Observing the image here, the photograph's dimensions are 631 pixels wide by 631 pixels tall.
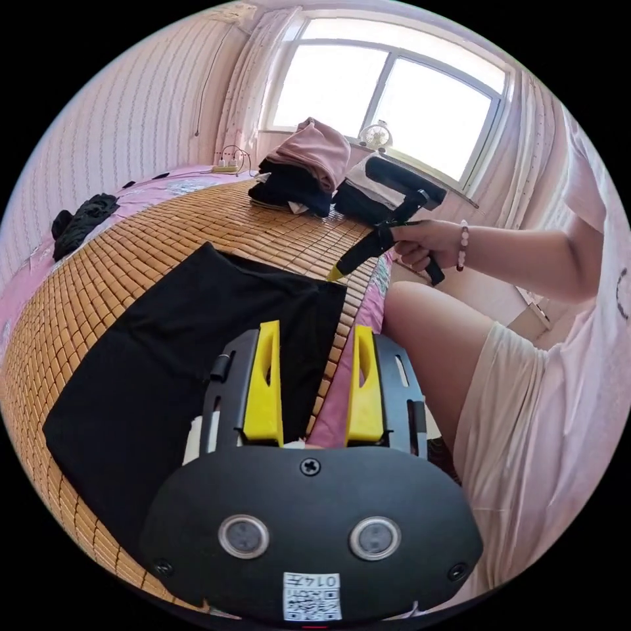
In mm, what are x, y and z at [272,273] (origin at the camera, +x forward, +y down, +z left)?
(323, -89, 84)

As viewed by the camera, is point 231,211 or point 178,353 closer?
point 178,353

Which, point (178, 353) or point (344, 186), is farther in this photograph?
point (344, 186)

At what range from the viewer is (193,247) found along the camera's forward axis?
13.73 inches

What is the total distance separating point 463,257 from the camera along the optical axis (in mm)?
209

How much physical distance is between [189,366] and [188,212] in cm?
57.0

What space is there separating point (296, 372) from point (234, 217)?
0.511 metres

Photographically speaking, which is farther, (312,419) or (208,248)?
(208,248)

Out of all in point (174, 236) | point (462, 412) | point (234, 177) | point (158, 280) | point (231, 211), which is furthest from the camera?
point (234, 177)

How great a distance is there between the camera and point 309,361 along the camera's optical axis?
0.234 m

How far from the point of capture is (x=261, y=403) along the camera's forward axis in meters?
0.069

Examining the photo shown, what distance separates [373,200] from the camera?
1.949 feet

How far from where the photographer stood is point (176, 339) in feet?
0.658

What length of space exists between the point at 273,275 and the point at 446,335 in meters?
0.301

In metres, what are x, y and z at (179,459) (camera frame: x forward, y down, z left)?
(0.122, 0.137, 0.140)

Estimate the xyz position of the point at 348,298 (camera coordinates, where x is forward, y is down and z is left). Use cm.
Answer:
(34.1, -4.4, -5.4)

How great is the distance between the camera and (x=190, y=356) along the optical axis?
0.194 m

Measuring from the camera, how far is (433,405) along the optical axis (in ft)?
0.798

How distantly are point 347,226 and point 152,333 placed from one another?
2.067 ft

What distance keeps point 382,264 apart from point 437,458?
0.475 metres

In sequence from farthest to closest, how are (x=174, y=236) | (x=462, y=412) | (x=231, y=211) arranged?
(x=231, y=211)
(x=174, y=236)
(x=462, y=412)

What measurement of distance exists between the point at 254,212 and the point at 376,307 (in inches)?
19.50

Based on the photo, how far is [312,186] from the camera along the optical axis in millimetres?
517
